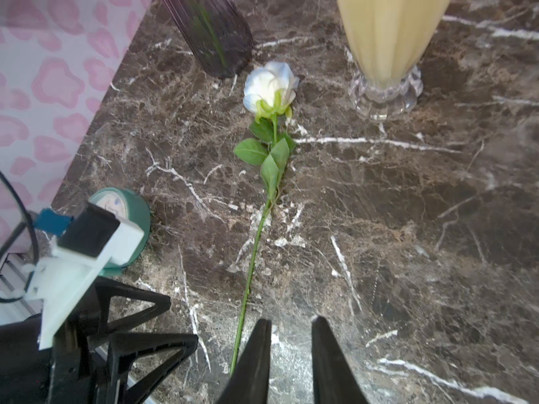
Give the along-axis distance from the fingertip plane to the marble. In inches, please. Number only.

5.6

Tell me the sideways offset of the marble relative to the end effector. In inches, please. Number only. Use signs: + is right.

+6.8

